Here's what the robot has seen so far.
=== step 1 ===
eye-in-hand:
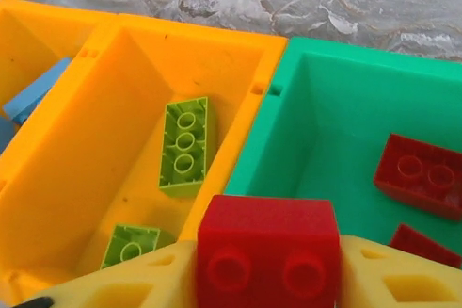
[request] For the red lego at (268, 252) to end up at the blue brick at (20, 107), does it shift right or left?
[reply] Left
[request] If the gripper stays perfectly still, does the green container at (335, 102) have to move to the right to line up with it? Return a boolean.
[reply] False
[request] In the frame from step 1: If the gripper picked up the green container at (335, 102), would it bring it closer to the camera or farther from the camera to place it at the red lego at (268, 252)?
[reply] Closer
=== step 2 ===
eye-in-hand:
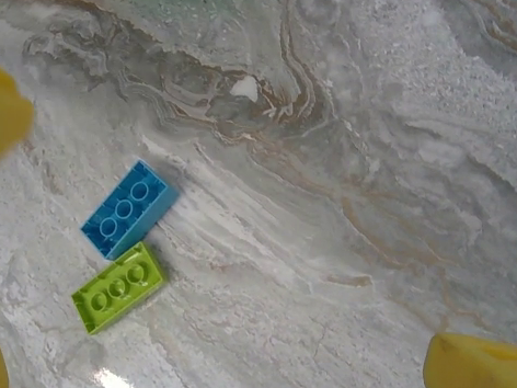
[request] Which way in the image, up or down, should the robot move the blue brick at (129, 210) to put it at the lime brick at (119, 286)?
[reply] Down
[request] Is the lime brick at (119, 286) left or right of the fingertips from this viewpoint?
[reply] Left
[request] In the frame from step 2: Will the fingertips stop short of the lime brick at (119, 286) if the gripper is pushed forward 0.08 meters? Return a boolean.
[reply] True
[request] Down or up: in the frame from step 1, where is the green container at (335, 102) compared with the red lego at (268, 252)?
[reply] Up
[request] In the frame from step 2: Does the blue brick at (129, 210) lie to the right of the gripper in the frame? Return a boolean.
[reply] False
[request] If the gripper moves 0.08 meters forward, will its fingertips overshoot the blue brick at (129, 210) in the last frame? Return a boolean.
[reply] False
